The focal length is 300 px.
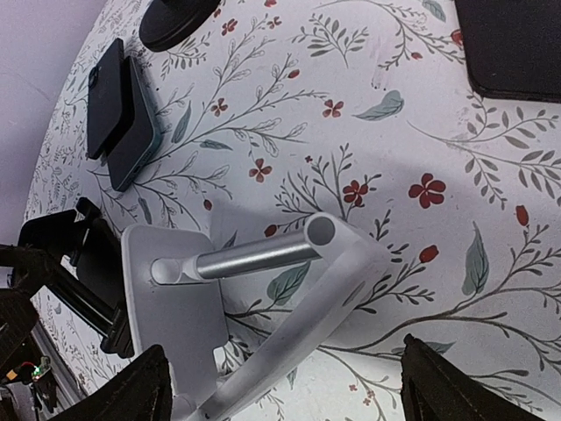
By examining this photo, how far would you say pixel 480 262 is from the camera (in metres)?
0.111

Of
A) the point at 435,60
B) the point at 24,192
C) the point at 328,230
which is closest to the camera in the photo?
the point at 328,230

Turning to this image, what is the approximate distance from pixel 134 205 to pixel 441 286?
22.2 centimetres

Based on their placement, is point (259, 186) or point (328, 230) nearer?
point (328, 230)

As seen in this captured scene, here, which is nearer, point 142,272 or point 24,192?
point 142,272

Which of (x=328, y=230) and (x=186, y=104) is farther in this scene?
(x=186, y=104)

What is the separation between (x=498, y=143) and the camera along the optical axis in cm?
11.4

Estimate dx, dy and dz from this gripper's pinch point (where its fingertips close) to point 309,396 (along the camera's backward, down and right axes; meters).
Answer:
(-0.042, 0.046, 0.014)

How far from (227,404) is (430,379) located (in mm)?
66

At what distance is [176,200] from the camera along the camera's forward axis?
0.201m

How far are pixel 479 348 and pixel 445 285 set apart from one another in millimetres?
35

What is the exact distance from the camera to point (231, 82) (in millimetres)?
196

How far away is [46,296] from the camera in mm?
301

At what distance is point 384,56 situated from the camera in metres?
0.147

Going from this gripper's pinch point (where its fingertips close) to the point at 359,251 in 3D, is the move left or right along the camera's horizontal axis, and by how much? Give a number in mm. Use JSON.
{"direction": "right", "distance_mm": 20}

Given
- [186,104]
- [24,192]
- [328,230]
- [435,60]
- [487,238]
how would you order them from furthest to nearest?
[24,192], [186,104], [435,60], [487,238], [328,230]

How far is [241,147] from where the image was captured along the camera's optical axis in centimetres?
18.1

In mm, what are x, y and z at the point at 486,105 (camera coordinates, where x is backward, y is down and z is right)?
(-118, -51, 102)

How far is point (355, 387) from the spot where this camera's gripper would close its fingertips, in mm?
60

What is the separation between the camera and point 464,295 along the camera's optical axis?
0.369 ft

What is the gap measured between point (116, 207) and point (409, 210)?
23.2cm

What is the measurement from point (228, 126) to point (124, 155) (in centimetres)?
10.7

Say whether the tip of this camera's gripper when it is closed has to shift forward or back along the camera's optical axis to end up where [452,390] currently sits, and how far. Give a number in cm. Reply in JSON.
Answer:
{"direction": "back", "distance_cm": 3.4}

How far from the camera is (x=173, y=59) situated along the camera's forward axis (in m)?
0.238

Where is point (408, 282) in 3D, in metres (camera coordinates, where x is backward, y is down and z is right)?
(-0.126, 0.034, 0.058)

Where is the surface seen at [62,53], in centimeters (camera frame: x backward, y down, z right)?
(-42.4, -30.8, -43.2)

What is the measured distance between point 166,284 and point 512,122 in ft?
0.599
